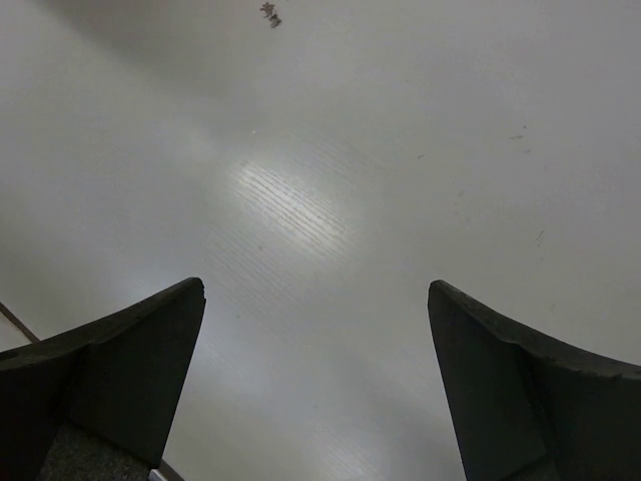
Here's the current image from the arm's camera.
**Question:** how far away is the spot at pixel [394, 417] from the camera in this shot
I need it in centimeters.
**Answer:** 30.9 cm.

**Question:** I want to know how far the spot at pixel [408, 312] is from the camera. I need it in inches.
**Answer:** 12.6 in.

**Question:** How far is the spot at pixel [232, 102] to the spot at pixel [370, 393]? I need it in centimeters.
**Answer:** 28.9 cm.

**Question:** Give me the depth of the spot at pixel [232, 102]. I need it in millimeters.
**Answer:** 374 mm.

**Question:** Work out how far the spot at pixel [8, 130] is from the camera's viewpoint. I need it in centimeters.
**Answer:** 41.0 cm.

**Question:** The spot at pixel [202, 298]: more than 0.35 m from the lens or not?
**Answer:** No.

